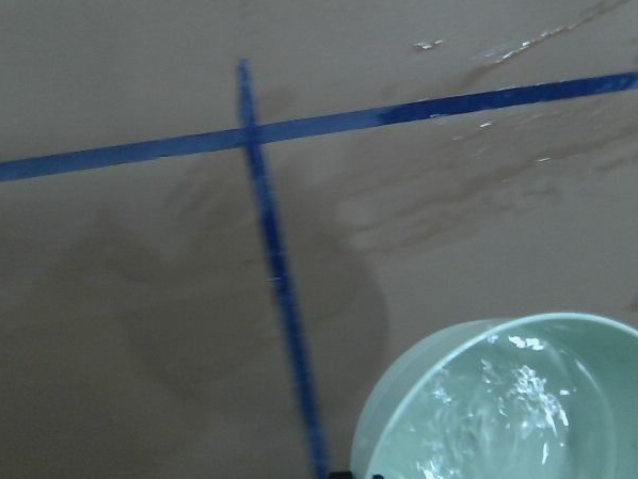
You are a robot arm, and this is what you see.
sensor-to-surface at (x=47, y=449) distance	25.5 cm
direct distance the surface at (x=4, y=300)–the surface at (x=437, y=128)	24.5 cm
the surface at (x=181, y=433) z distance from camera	26.2 cm
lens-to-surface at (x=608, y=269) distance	28.6 cm
